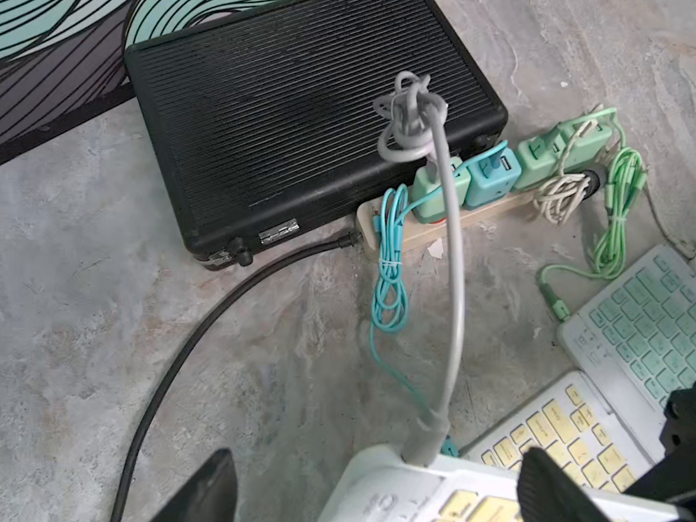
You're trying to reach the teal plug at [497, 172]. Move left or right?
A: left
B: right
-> B: right
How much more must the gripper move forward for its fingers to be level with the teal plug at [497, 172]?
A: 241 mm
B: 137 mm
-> A: 241 mm
